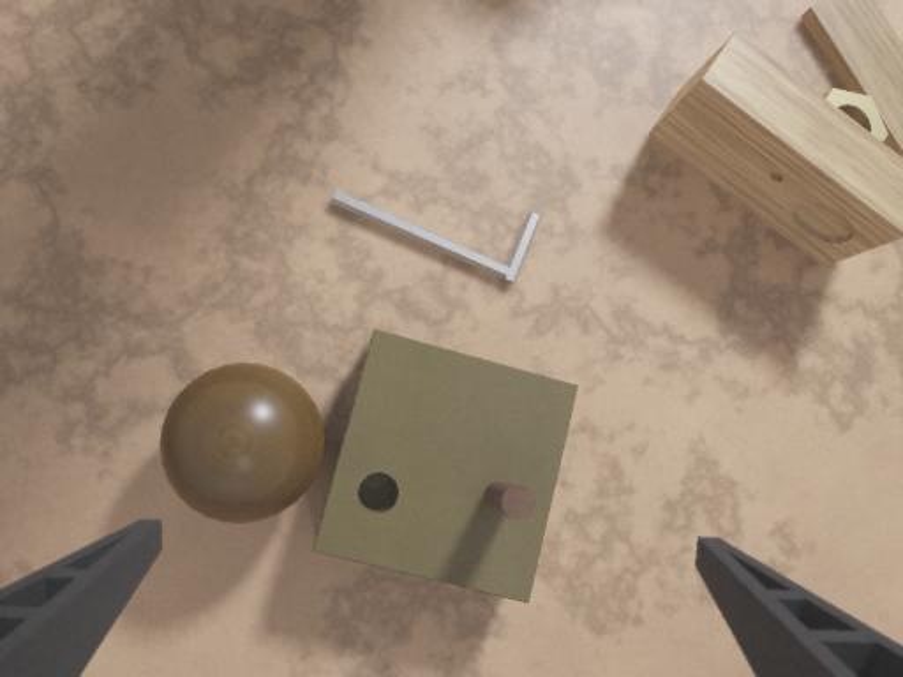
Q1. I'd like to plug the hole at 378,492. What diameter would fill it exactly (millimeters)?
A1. ~14 mm.

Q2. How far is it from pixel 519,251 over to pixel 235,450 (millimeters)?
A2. ~144 mm.

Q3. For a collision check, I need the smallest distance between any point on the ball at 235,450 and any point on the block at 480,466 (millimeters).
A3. ~5 mm.

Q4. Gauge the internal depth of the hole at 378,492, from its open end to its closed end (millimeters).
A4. ~14 mm.

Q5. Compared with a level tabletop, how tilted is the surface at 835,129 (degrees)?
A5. ~0 degrees.

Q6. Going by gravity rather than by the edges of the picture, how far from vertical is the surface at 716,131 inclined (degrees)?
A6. ~0 degrees.

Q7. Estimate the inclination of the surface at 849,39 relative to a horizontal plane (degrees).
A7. ~0 degrees.

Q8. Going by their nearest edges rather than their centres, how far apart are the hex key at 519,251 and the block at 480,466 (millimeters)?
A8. ~39 mm.

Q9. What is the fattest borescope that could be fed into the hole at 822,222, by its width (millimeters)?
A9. ~26 mm.

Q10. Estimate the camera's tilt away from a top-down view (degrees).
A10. ~12 degrees.

